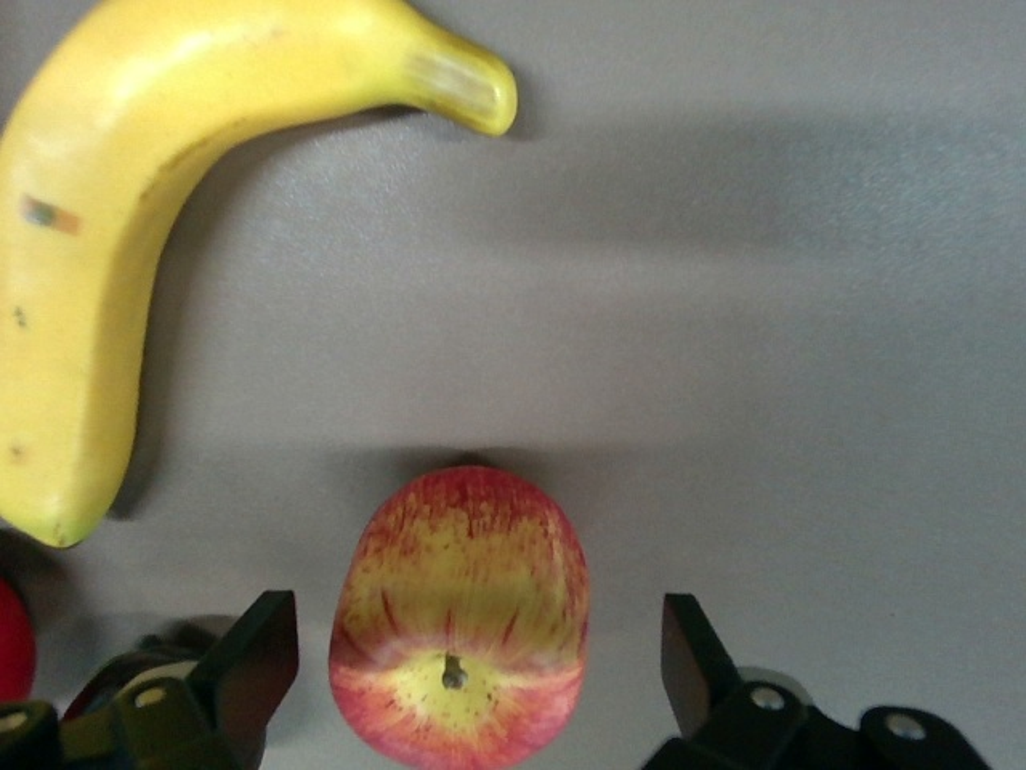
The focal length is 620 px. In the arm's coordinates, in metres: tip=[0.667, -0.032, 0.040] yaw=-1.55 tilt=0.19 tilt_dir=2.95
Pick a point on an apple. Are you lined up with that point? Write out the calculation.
Apple: at (457, 656)
Spot straight below the gripper: (479, 626)
Gap right in the image ≈ -0.003 m
Gap up in the image ≈ 0.008 m, ignoring height (the point only appears below the landing spot because of the viewpoint)
Image right, in the arm's axes = (cos(yaw), sin(yaw)) = (cos(-1.55), sin(-1.55)) = (0.021, -1.000)
Image up, in the arm's axes = (-sin(yaw), cos(yaw)) = (1.000, 0.021)
Move = gap right × image right + gap up × image up = -0.003 × (0.021, -1.000) + 0.008 × (1.000, 0.021) = (0.008, 0.003) m
Goal = tip + move = (0.667, -0.032) + (0.008, 0.003) = (0.675, -0.029) m
Distance to move = √(0.008² + 0.003²) = 0.009 m
Lined up (within 0.02 m)? 0.009 < 0.02, so yes
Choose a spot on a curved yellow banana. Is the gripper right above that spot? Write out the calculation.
Curved yellow banana: at (154, 87)
Spot straight below the gripper: (479, 626)
Gap right in the image ≈ -0.064 m
Gap up in the image ≈ 0.133 m
Image right, in the arm's axes = (cos(yaw), sin(yaw)) = (cos(-1.55), sin(-1.55)) = (0.021, -1.000)
Image up, in the arm's axes = (-sin(yaw), cos(yaw)) = (1.000, 0.021)
Move = gap right × image right + gap up × image up = -0.064 × (0.021, -1.000) + 0.133 × (1.000, 0.021) = (0.132, 0.067) m
Goal = tip + move = (0.667, -0.032) + (0.132, 0.067) = (0.799, 0.035) m
Distance to move = √(0.132² + 0.067²) = 0.148 m
Lined up (within 0.02 m)? 0.148 ≥ 0.02, so no
